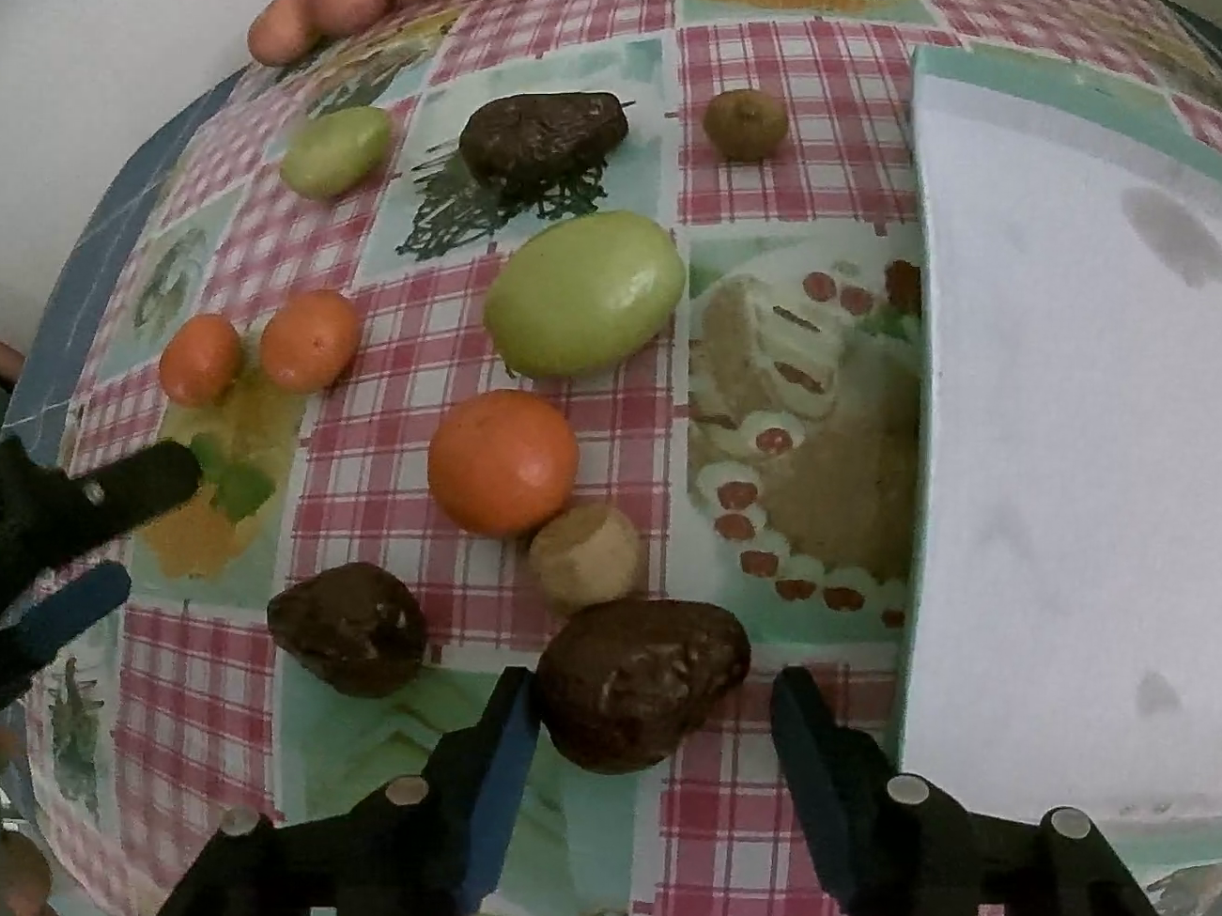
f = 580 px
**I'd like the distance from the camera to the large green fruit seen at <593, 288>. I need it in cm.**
I'd estimate 12.4 cm.

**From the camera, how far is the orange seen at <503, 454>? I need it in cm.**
The orange seen at <503, 454> sits about 12.3 cm away.

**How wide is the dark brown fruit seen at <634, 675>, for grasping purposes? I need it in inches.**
About 1.7 in, judging by the image.

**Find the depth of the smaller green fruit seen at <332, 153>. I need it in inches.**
Approximately 6.8 in.

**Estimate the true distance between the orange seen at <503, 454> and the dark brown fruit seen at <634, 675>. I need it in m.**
Close to 0.055 m.

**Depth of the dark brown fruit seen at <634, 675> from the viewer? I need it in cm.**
It's about 10.5 cm away.

